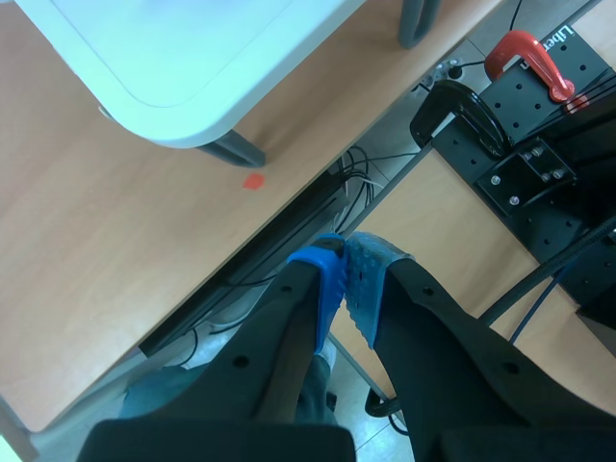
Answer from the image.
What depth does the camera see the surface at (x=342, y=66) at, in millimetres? It's 460 mm away.
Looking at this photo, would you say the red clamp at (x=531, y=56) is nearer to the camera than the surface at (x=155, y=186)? Yes.
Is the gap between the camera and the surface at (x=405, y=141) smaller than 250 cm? Yes.
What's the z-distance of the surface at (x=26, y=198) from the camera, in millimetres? Its depth is about 524 mm.
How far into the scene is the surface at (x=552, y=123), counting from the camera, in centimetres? It's roughly 34.1 cm from the lens.
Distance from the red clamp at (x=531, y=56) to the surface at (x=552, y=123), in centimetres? They're about 11.5 cm apart.
